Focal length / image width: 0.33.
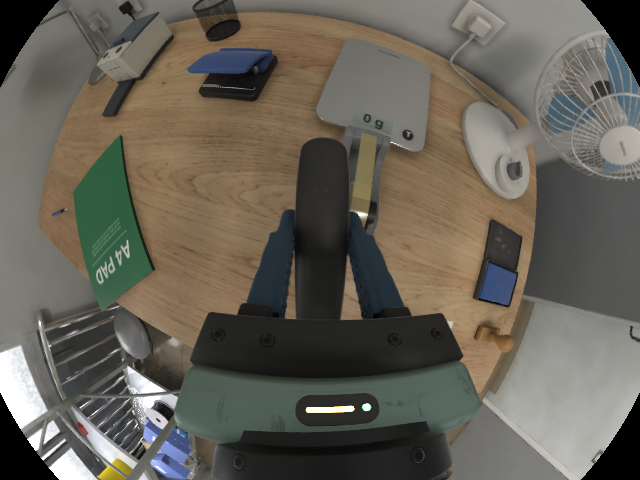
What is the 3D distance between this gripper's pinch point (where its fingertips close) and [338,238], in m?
0.038

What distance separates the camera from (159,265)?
273mm

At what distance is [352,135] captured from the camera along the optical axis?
9.09 inches

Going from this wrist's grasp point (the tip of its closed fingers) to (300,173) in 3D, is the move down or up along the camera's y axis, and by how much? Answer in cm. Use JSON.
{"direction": "up", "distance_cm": 2.7}

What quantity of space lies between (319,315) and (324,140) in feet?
0.395

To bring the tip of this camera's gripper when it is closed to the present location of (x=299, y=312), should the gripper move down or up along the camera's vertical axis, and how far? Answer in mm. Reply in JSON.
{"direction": "down", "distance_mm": 67}

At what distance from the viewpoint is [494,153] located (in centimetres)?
26.9

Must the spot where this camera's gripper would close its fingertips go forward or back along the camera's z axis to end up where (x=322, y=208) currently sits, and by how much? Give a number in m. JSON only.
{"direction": "back", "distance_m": 0.036}

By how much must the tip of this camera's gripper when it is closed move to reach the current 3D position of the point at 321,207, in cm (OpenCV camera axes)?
(0.0, -0.4, -3.6)

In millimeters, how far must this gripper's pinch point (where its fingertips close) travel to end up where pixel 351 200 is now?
63

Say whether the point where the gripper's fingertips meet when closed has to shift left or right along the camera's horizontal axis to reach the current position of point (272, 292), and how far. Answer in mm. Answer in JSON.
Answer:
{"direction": "left", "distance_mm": 20}

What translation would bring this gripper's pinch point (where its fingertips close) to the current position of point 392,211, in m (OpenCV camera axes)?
(0.102, -0.024, 0.121)

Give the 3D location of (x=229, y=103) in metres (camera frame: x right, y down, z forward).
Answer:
(-0.148, -0.223, 0.278)

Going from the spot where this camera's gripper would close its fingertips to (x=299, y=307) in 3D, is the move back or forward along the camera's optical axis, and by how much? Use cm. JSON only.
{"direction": "back", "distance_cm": 2.4}

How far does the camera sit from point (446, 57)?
0.980 feet

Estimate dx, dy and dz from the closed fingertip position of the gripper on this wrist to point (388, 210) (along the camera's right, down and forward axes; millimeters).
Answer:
(96, -26, 120)

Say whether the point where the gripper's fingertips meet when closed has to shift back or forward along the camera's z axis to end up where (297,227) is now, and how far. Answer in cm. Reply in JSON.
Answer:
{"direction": "back", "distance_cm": 3.2}

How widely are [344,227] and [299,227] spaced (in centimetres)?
2.9

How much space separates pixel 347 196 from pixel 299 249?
4.6 centimetres

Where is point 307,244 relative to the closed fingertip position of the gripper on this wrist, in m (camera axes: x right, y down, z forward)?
(-0.008, 0.019, -0.034)
